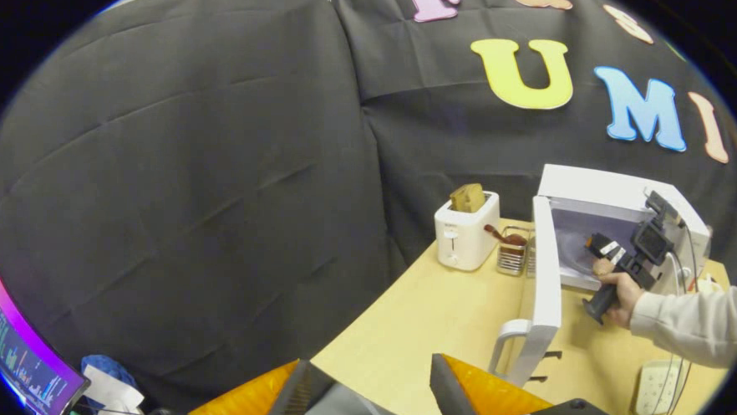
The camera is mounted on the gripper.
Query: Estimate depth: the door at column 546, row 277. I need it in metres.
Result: About 0.253 meters.
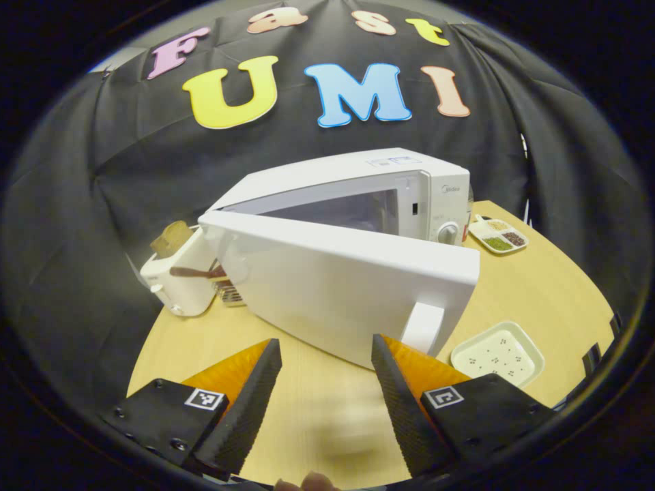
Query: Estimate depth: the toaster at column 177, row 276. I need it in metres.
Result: About 0.380 meters.
